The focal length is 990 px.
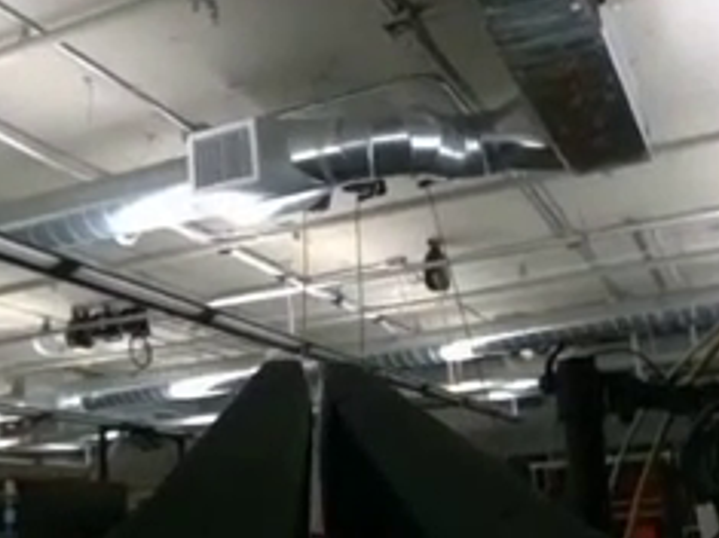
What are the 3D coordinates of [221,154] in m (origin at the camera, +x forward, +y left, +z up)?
(3.650, 0.521, 0.428)

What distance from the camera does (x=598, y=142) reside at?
3692 millimetres

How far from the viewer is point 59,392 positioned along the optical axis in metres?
5.274

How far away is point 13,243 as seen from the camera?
12.630 ft

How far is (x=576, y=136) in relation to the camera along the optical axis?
12.005ft

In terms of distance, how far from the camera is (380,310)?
5.449m

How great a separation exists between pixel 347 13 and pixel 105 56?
0.897 meters

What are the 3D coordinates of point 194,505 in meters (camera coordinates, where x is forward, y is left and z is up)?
(0.070, 0.012, -0.017)

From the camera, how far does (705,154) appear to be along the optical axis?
4.405 metres

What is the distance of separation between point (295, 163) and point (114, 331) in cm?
212.4

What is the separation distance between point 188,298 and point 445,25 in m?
2.259

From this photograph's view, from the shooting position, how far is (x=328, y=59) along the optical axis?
3732mm

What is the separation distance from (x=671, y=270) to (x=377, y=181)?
7.887ft

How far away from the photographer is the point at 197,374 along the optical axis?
17.625ft

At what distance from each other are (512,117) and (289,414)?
12.260 ft

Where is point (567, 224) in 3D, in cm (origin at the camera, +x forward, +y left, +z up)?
(509.6, -100.7, 22.6)

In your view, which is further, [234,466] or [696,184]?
[696,184]

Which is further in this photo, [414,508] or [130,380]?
[130,380]

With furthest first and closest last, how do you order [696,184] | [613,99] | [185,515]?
[696,184] > [613,99] > [185,515]

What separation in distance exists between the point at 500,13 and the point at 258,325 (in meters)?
2.793

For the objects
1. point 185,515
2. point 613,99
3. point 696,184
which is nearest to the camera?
point 185,515

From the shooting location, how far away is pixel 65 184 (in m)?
4.443

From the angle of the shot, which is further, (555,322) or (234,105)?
(555,322)
